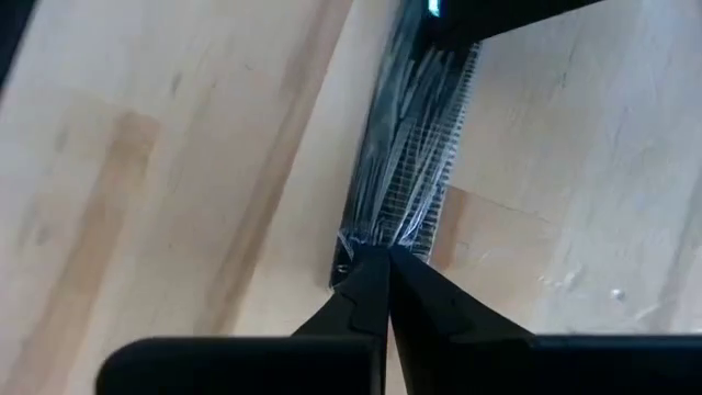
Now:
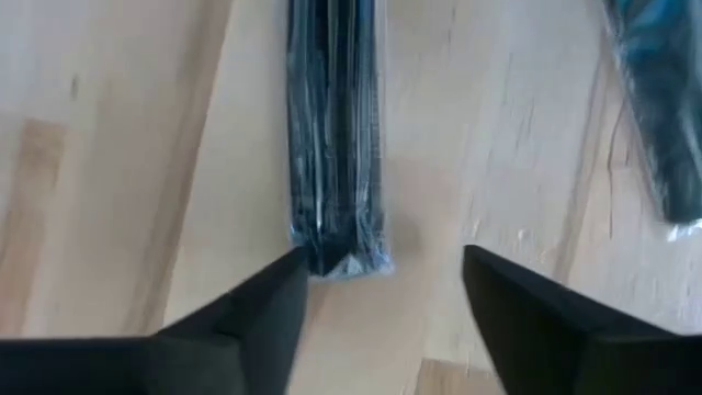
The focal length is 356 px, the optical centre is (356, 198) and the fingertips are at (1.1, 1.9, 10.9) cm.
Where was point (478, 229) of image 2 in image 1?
[573, 283]
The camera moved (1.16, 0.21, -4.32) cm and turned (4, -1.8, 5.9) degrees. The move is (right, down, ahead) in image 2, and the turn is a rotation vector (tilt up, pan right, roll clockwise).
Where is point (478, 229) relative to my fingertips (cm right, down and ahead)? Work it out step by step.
Match in image 1: (573, 283)
Lens distortion: small
Corrected for the turn = (573, 283) rotated by (-4, 1.8, -5.9) degrees = (602, 287)
Parallax in x = 602 - 478 = 124 px
Pixels from centre = 602 - 356 = 246 px
Depth = (focal length · move right - pixels from centre · move ahead) / parallax = (356 · 1.16 - 246 · (-4.32)) / 124 = (412.96 - (-1062.72)) / 124 = 1475.68 / 124 = 11.9 cm
Right of the camera = (x - centre x) · depth / focal length = (478 - 356) · 11.9 / 356 = 4.1 cm
Down from the camera = (y - centre y) · depth / focal length = (229 - 198) · 11.9 / 356 = 1.0 cm
From the fingertips = (right, down, depth) - fingertips = (4.1, 1.0, 11.9) - (1.1, 1.9, 10.9) = (3.0, -0.9, 1.0) cm
Is that point where the fingertips would close? maybe
